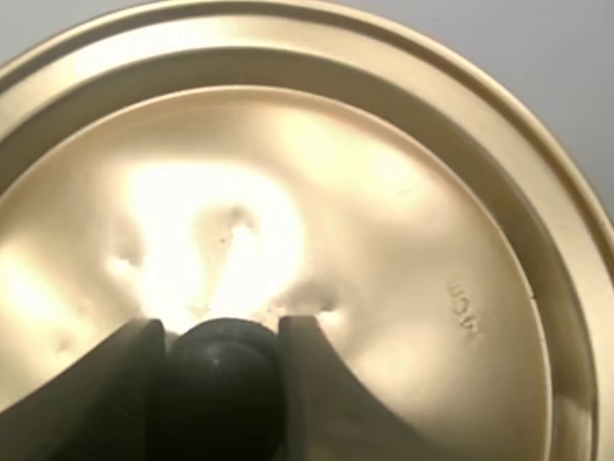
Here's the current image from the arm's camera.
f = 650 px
### Need the camera-distance difference: the spot at pixel [566, 4] minus the spot at pixel [198, 443]. (Unit: cm) Round it. Use a full sentence.
The difference in camera distance, the spot at pixel [566, 4] minus the spot at pixel [198, 443], is 27 cm.

### camera-to-spot at pixel [66, 17] minus camera-to-spot at pixel [205, 438]? (Unit: cm) Round it. Use a full sentence.
The depth offset of the spot at pixel [66, 17] relative to the spot at pixel [205, 438] is 24 cm.

### Does the spot at pixel [436, 19] sit beyond the 70 cm mark from the camera? Answer yes or no.
no

### How far off is the spot at pixel [502, 66] from the spot at pixel [566, 4]? (Unit: cm) Round it. Use a full sentence.
Measured point to point, the spot at pixel [566, 4] and the spot at pixel [502, 66] are 5 cm apart.

